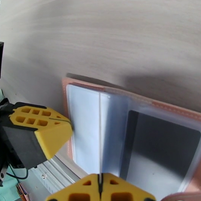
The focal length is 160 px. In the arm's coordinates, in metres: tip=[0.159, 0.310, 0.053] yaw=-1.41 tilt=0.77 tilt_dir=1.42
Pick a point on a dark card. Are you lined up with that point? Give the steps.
Dark card: pixel (164, 148)
Going straight down, the gripper lands at: (139, 155)
Error right in the picture ≈ 0.020 m
Error up in the picture ≈ 0.014 m
Picture right, in the arm's axes = (cos(yaw), sin(yaw)) = (cos(-1.41), sin(-1.41)) = (0.160, -0.987)
Picture up, in the arm's axes = (-sin(yaw), cos(yaw)) = (0.987, 0.160)
Move = error right · picture right + error up · picture up = 0.020 · (0.160, -0.987) + 0.014 · (0.987, 0.160) = (0.017, -0.018) m
Target = tip + move = (0.159, 0.310) + (0.017, -0.018) = (0.176, 0.292) m
Length of the move = √(0.017² + (-0.018)²) = 0.025 m
Lined up (within 0.02 m)? 0.025 ≥ 0.02, so no
